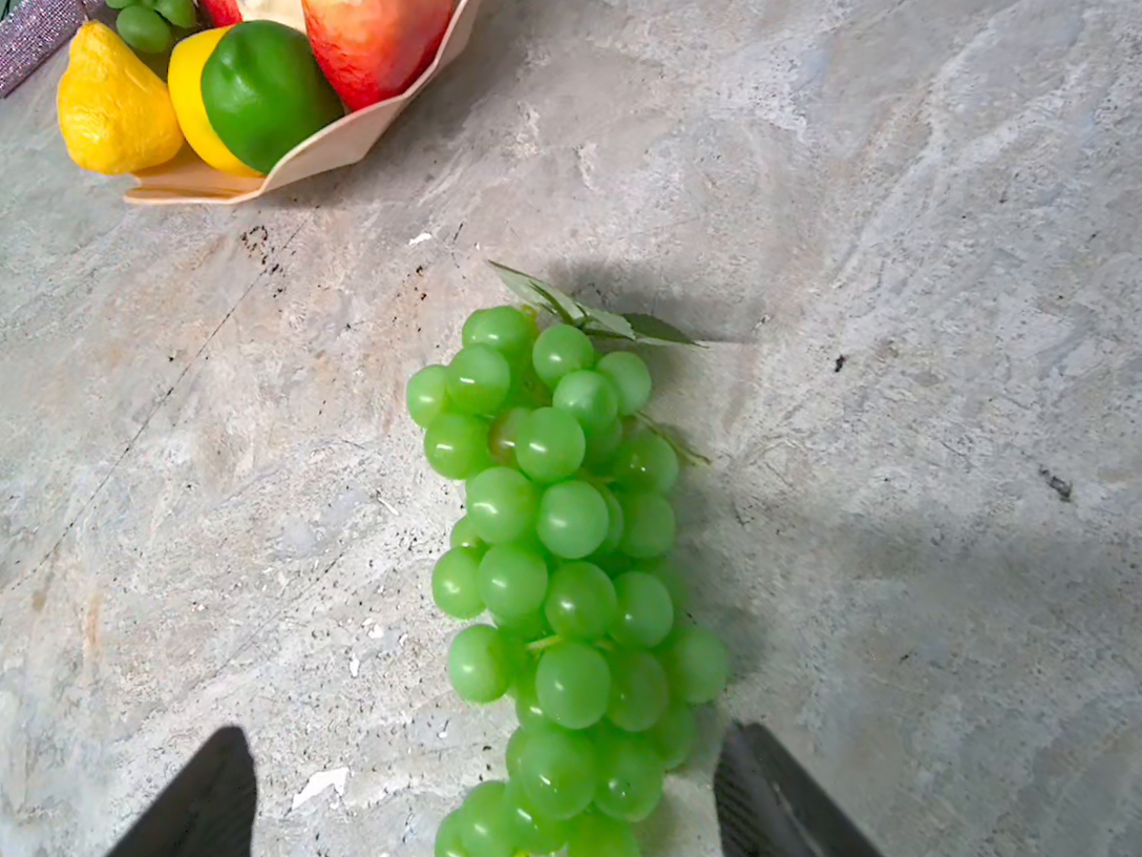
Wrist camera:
Suppose the image is mirrored top-to-bottom; is the leaf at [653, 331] then positioned higher in it than the yellow lemon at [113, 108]?
yes
To move the yellow lemon away from the middle of the image, do I slide it right or left?
left
If a marble started at the yellow lemon and rolled straight toward the right edge of the photo, would it cross the photo's centre line?
yes
